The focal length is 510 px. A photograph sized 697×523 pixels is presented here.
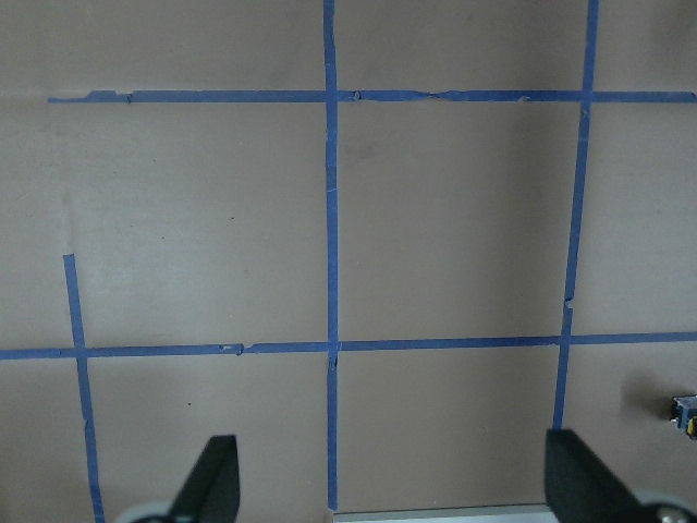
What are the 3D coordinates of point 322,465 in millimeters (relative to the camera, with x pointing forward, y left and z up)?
(533, 29, -215)

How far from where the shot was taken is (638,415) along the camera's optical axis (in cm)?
54.3

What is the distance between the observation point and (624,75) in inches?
18.45

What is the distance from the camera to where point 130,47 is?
44.0 cm

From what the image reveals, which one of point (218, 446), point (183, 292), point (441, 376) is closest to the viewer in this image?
point (218, 446)

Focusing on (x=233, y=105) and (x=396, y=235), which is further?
(x=396, y=235)

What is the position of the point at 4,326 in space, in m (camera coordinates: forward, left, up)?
(0.484, 0.332, -0.062)

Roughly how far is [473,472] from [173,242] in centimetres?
39.2

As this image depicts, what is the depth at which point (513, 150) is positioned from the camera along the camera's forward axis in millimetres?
477

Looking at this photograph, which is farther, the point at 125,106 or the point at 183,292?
the point at 183,292

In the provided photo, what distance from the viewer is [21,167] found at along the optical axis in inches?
17.91

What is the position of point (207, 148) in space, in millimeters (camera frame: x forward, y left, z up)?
(461, 130, 103)

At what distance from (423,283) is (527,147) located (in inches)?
6.38

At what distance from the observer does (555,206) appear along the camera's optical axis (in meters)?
0.491

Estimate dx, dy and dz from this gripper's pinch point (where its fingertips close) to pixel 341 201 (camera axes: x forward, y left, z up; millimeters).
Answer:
(317, 21, 115)

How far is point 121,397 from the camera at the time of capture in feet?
1.658

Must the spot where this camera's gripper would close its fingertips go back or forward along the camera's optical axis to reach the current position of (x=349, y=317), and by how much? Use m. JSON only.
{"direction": "forward", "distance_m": 0.342}

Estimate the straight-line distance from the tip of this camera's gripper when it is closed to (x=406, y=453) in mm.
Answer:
406

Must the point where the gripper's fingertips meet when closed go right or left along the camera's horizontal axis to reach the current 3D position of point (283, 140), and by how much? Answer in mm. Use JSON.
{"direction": "left", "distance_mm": 73}

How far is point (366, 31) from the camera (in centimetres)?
44.8

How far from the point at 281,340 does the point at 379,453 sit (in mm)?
162

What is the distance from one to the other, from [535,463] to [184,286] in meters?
0.413

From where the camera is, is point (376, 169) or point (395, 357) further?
point (395, 357)

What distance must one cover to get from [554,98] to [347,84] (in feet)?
0.631

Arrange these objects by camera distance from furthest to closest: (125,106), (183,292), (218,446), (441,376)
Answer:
1. (441,376)
2. (183,292)
3. (125,106)
4. (218,446)

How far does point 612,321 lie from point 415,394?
0.707 feet

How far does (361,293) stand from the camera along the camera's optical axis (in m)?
0.497
